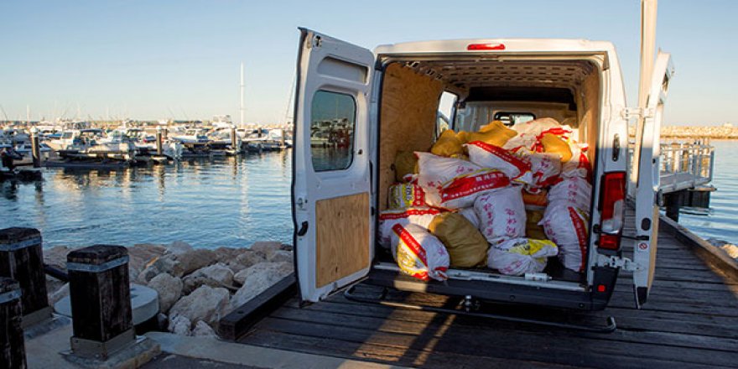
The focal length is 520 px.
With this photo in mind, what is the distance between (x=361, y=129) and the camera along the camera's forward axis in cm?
412

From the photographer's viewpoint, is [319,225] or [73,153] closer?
[319,225]

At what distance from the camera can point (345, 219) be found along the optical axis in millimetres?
3902

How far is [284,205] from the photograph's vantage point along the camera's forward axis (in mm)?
23547

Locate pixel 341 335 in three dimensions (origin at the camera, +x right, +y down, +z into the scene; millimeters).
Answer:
(-204, 1129, 3895)

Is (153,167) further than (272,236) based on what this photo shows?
Yes

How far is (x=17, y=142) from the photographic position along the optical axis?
4912cm

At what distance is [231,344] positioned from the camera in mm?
3709

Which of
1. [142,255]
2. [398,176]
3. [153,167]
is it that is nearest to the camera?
[398,176]

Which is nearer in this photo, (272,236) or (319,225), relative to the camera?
(319,225)

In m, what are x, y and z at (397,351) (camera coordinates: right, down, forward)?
(0.20, 1.16, 3.62)

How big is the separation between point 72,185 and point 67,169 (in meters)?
9.68

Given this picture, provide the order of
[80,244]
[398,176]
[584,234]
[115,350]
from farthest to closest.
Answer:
[80,244], [398,176], [584,234], [115,350]

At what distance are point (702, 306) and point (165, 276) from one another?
540 centimetres

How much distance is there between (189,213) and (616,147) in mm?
19528

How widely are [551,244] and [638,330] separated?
36.1 inches

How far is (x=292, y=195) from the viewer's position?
11.5ft

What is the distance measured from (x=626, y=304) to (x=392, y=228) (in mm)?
2216

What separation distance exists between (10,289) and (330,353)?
1.92 m

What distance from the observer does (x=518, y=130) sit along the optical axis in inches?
222

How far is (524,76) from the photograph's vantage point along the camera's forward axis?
18.7 ft

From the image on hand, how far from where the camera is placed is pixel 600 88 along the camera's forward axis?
3646mm

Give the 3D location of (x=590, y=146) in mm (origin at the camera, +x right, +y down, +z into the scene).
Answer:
(2027, -349, 4746)
